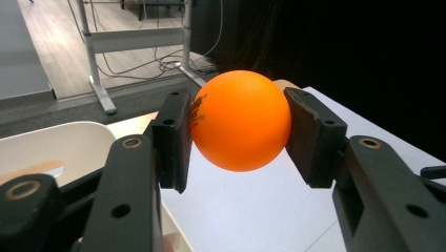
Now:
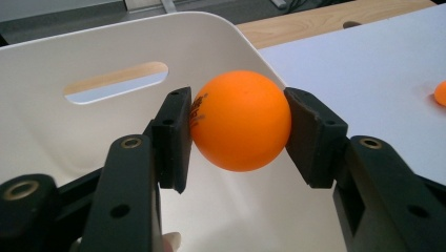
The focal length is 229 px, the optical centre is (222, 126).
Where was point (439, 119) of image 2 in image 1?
hidden
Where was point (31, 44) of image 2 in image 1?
out of view
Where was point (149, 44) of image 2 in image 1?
[44, 148]
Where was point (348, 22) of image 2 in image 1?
hidden
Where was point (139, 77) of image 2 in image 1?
[49, 170]
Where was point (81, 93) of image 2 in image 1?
out of view
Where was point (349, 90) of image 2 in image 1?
hidden
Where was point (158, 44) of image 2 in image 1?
[52, 147]
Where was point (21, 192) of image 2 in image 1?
on the gripper
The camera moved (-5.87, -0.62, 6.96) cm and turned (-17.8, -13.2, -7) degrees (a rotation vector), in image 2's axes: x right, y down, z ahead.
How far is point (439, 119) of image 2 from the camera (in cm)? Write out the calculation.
In image 1: hidden, so can't triangulate
Depth ≈ 31.6 cm
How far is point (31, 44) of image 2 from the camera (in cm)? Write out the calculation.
In image 1: out of view, so can't triangulate
Depth ≈ 14.2 cm
